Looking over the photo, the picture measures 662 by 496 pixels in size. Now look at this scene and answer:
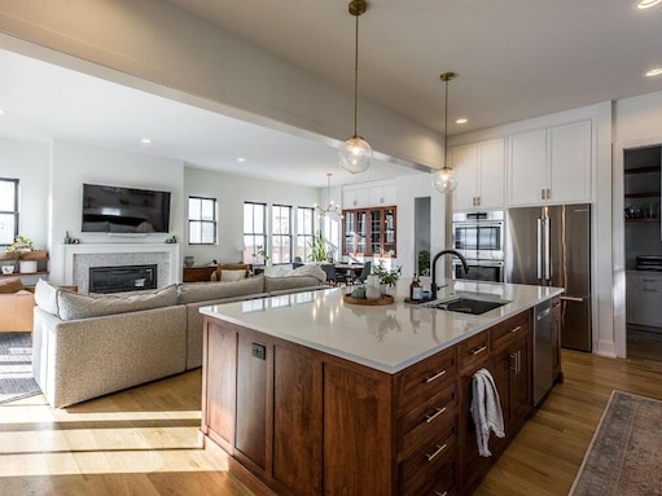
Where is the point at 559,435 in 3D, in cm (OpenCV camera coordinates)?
(154, 126, 225)

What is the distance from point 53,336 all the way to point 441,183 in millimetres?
3660

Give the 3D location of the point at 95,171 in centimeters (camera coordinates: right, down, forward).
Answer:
(-409, -134, 665)

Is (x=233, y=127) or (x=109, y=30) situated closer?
(x=109, y=30)

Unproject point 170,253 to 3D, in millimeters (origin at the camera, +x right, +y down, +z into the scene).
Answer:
(-3166, 102, 7449)

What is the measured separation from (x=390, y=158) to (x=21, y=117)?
498 cm

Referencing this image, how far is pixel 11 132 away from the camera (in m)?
6.09

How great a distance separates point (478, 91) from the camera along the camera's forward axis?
365 cm

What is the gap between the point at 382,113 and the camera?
4.13m

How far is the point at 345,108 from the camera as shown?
3642mm

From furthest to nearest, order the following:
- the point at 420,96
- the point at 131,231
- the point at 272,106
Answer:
the point at 131,231
the point at 420,96
the point at 272,106

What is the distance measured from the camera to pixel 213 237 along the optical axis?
28.3ft

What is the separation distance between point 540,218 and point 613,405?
2.34 meters

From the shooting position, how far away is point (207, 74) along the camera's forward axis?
2643 millimetres

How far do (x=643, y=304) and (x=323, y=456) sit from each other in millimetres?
5428

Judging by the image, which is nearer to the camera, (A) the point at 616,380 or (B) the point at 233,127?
(A) the point at 616,380

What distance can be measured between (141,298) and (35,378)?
122 centimetres

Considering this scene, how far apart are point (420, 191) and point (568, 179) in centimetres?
352

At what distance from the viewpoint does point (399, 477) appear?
4.32ft

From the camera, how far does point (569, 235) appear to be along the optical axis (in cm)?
401

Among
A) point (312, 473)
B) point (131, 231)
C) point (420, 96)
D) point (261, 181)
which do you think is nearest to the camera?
point (312, 473)

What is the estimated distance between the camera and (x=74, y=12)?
2.09 m

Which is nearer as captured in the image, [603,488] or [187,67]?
[603,488]
